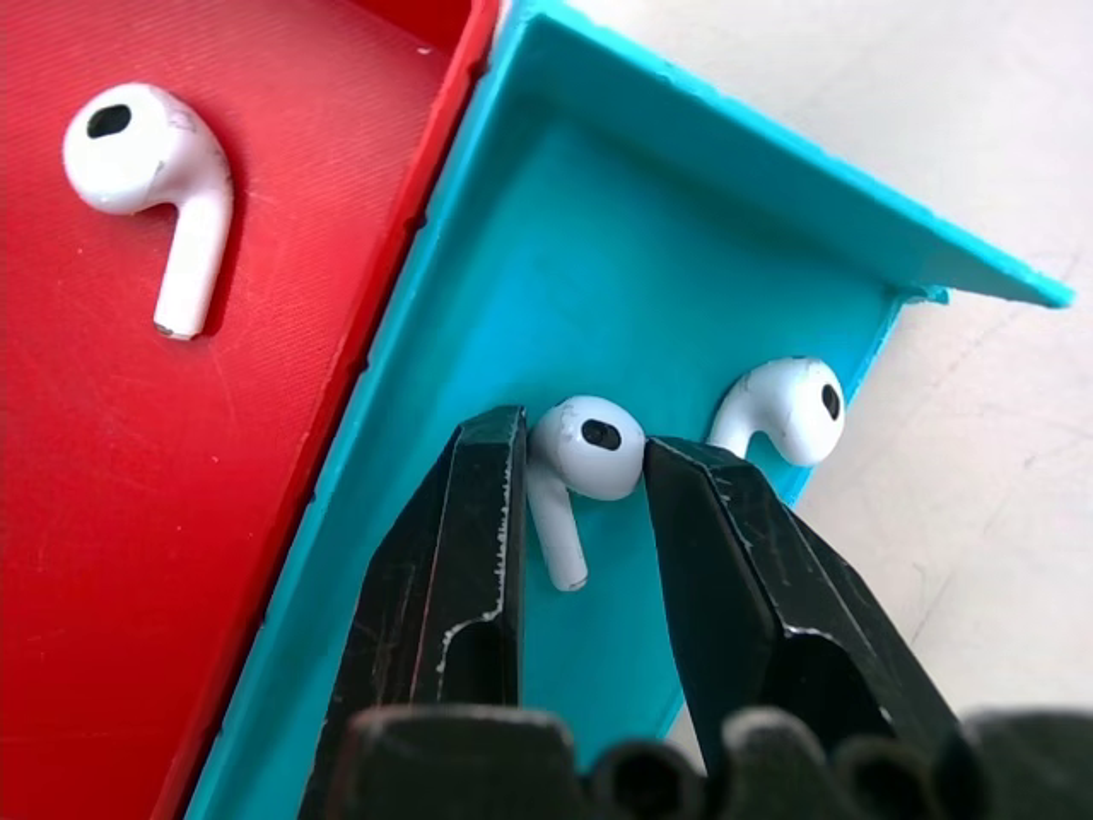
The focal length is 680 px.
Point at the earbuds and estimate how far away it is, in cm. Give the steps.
Location: (588, 441)
Opposite edges: (541, 539), (613, 403)
Size in the image = √((613 - 541)² + (539 - 403)²) = 154 px
Real size ≈ 2.3 cm
Depth = focal length · real size / size in the image = 680 · 2.3 / 154 = 10.2 cm
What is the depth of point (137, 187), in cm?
8.2
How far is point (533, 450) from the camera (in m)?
0.101
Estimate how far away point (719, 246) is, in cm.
10.3
